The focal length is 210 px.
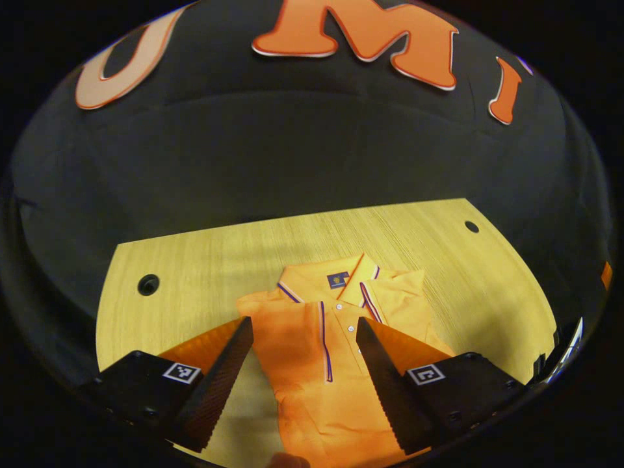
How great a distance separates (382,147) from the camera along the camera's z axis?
43.0cm

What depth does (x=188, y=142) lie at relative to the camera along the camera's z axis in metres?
0.306

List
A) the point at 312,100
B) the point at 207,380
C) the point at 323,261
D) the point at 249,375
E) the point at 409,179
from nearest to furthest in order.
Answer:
the point at 207,380 < the point at 249,375 < the point at 312,100 < the point at 323,261 < the point at 409,179

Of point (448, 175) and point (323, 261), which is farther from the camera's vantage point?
point (448, 175)

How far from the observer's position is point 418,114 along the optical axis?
36.6 cm

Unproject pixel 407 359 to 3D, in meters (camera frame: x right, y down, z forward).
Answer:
(0.053, 0.076, 0.084)

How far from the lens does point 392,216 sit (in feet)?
1.846

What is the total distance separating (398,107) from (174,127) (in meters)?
0.452

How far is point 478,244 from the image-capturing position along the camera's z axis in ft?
1.597

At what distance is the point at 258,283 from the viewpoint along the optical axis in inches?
14.97

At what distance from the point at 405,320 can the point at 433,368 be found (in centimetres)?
29.8

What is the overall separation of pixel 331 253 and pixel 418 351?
0.361m

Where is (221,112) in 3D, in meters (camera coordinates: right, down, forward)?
(-0.157, -0.244, 0.282)

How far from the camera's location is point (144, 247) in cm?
42.4

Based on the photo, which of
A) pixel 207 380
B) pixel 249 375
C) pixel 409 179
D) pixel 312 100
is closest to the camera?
pixel 207 380

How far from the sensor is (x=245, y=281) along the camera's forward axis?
1.252 feet

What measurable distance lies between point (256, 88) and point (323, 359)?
1.686ft

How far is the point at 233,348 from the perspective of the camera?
0.101m

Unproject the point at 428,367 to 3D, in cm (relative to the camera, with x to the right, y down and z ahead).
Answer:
(5.6, 7.1, 6.6)

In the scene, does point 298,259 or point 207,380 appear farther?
point 298,259

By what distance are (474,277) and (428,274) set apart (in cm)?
15.3

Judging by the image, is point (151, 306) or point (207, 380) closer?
point (207, 380)

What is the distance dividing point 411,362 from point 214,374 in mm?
100
